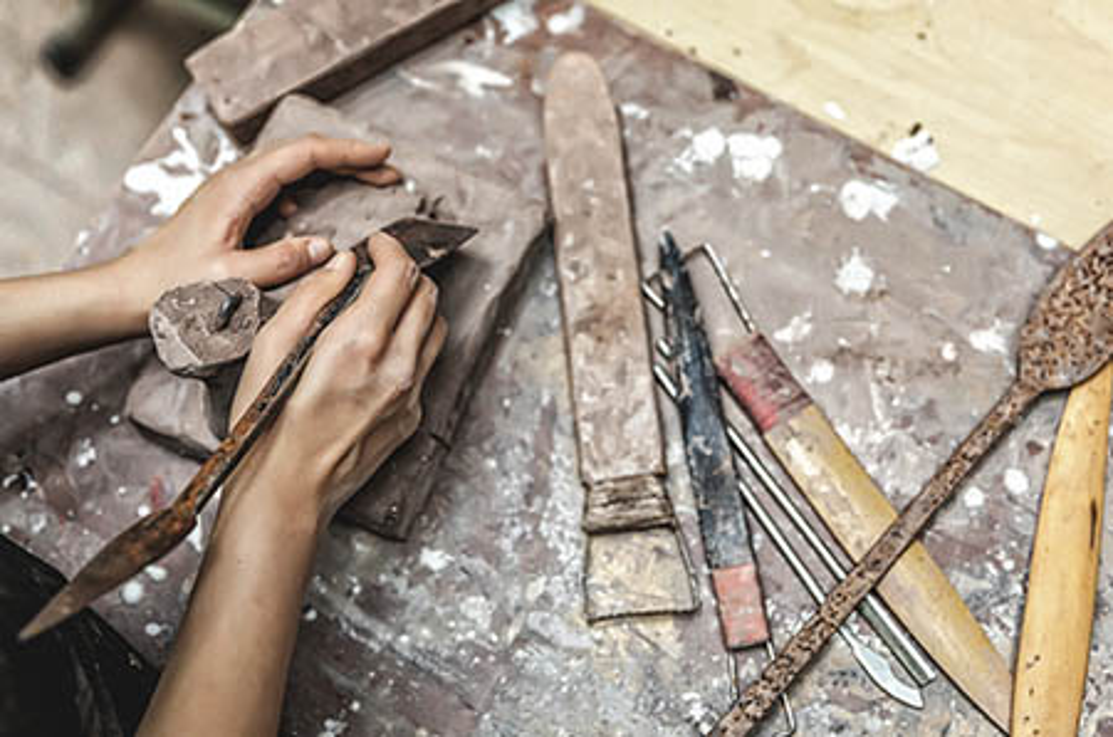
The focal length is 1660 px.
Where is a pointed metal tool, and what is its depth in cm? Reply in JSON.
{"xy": [233, 446], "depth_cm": 74.1}
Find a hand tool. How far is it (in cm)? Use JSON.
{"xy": [609, 357], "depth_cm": 89.1}
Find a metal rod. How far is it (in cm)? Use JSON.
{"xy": [812, 584], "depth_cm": 85.9}
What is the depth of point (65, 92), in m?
1.27
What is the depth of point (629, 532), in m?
0.86
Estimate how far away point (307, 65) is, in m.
0.94
